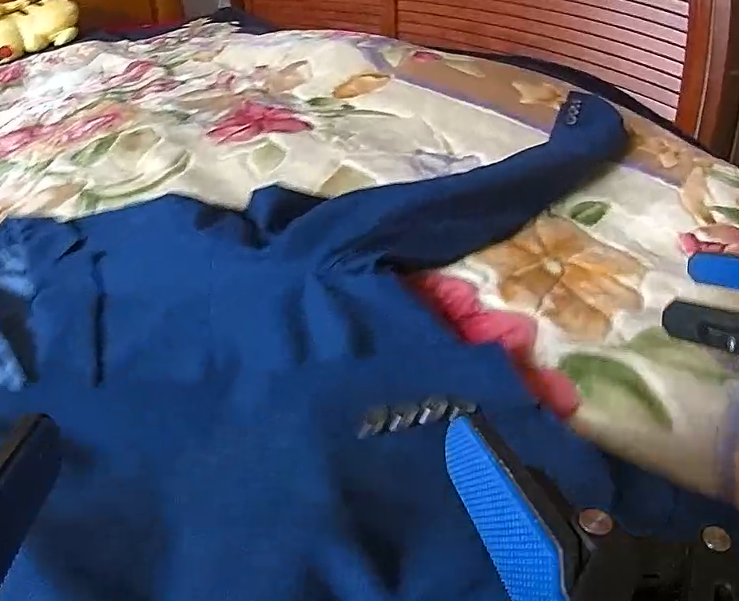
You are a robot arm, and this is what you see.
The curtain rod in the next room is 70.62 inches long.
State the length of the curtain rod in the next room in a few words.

70.62 inches

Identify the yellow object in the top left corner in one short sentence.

It is a yellow plush toy.

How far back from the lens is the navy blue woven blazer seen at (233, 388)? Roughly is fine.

Looking through the camera, the navy blue woven blazer seen at (233, 388) is about 25 cm away.

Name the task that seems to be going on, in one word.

Folding

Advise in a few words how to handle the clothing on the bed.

Grip gently and smooth out wrinkles.

